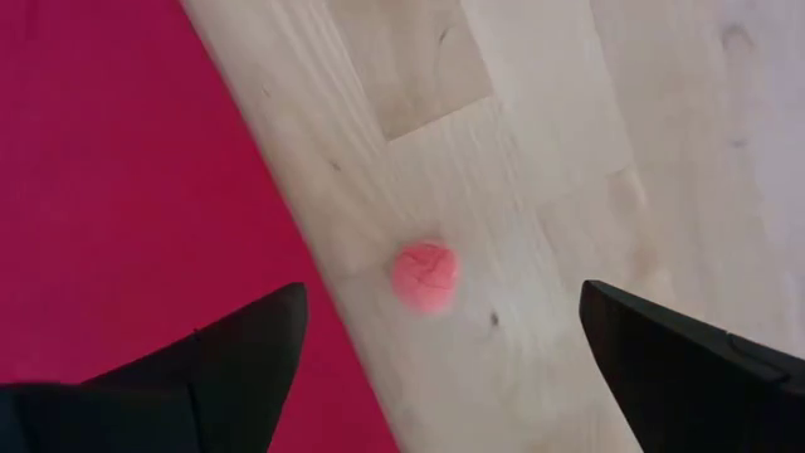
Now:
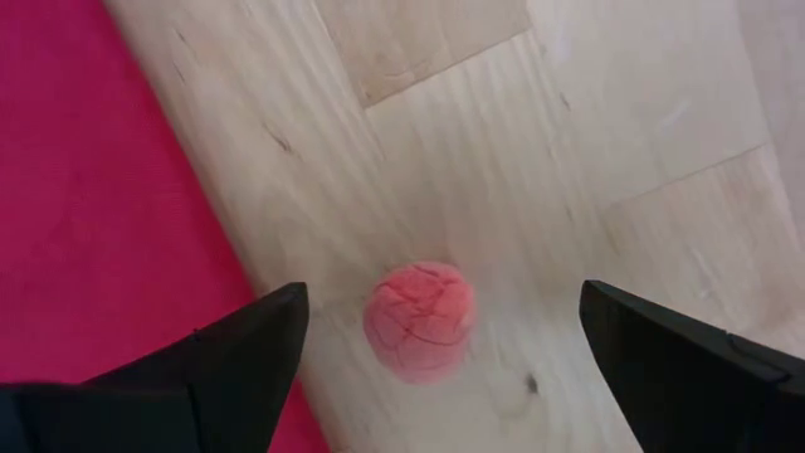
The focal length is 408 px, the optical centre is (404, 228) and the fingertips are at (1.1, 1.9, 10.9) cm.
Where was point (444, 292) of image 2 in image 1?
[441, 256]
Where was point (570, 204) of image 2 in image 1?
[518, 203]
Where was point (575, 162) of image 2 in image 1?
[521, 179]
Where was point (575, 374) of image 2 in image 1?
[522, 312]
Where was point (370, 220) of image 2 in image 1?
[388, 214]
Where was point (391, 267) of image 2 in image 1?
[403, 242]
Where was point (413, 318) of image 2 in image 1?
[422, 273]
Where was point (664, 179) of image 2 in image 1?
[572, 187]
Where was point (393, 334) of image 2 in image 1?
[410, 283]
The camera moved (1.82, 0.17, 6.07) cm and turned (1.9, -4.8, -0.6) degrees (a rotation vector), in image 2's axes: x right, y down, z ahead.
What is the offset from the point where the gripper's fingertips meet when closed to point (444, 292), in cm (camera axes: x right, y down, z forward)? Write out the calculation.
Same point in image 1: (441, 256)
Lens distortion: small
Without the rotation = (441, 256) rotated by (-1.9, 4.8, 0.6) degrees = (476, 271)
Disparity in x = 476 − 444 = 32 px
Pixels from centre = 476 − 404 = 72 px
Depth = (focal length × move right − pixels from centre × move ahead) ÷ disparity = (408 × 1.82 − 72 × 6.07) ÷ 32 = (742.56 − 437.04) ÷ 32 = 305.52 ÷ 32 = 9.5 cm
Right of the camera = (x − centre x) × depth ÷ focal length = (444 − 404) × 9.5 ÷ 408 = 0.9 cm
Down from the camera = (y − centre y) × depth ÷ focal length = (292 − 228) × 9.5 ÷ 408 = 1.5 cm
Offset = (right, down, depth) − fingertips = (0.9, 1.5, 9.5) − (1.1, 1.9, 10.9) = (-0.2, -0.4, -1.4) cm
Between the fingers? yes
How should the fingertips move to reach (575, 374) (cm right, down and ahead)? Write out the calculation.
Same point in image 1: (522, 312)
Lens distortion: small
Without the rotation = (522, 312) rotated by (-1.9, 4.8, 0.6) degrees = (560, 330)
Disparity in y = 330 − 374 = -44 px
Pixels from centre = 330 − 228 = 102 px
Depth = (focal length × move down − pixels from centre × move ahead) ÷ disparity = (408 × 0.17 − 102 × 6.07) ÷ (-44) = (69.36 − 619.14) ÷ (-44) = -549.78 ÷ (-44) = 12.5 cm
Right of the camera = (x − centre x) × depth ÷ focal length = (575 − 404) × 12.5 ÷ 408 = 5.2 cm
Down from the camera = (y − centre y) × depth ÷ focal length = (374 − 228) × 12.5 ÷ 408 = 4.5 cm
Offset = (right, down, depth) − fingertips = (5.2, 4.5, 12.5) − (1.1, 1.9, 10.9) = (4.1, 2.6, 1.6) cm
Between the fingers? no
